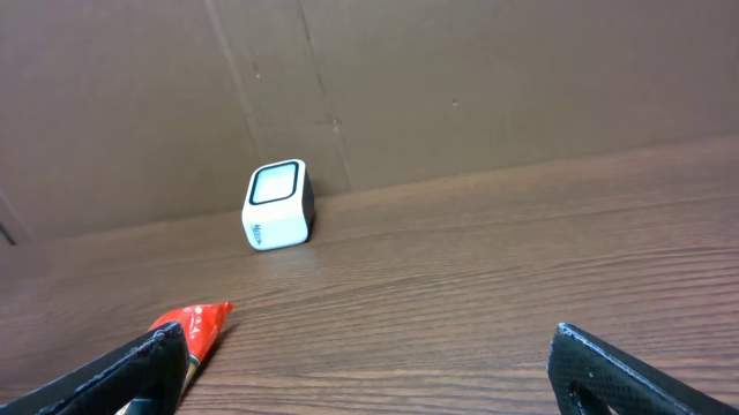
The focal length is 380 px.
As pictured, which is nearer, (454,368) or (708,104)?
(454,368)

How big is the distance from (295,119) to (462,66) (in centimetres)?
28.0

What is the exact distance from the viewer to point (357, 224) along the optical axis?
0.555 metres

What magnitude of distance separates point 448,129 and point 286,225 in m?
0.294

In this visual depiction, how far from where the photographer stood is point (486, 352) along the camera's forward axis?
0.304 meters

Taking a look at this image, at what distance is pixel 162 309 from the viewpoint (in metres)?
0.473

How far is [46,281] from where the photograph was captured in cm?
62.8

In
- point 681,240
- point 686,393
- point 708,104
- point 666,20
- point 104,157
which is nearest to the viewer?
point 686,393

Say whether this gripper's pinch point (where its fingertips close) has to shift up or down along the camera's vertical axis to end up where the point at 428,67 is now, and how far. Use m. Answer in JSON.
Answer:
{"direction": "up", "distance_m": 0.243}

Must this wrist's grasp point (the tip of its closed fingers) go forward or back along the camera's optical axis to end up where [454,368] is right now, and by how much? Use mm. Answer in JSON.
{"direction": "forward", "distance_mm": 203}

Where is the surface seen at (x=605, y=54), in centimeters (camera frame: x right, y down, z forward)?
(33.3, -21.1, 51.6)

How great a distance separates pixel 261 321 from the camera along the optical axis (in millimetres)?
406

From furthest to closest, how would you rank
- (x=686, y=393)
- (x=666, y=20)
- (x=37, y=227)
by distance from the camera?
1. (x=37, y=227)
2. (x=666, y=20)
3. (x=686, y=393)

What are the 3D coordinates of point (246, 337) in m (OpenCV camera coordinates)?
(-0.124, 0.137, 0.388)

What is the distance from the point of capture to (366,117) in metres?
0.610

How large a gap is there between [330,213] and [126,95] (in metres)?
0.425

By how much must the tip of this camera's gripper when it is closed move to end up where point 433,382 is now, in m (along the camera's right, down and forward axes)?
(0.053, 0.102, 0.195)

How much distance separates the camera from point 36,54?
2.131 feet

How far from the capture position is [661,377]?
0.214ft

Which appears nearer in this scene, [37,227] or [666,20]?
[666,20]

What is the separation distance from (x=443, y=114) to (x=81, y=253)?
718 millimetres

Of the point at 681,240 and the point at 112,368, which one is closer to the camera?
the point at 112,368

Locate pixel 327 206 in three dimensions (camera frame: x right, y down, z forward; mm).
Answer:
(-65, 2, 636)

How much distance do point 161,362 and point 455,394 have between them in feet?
0.811

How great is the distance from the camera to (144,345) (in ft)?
0.258

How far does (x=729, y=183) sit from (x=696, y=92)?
0.165 meters

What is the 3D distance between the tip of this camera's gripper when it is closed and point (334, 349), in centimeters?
27.0
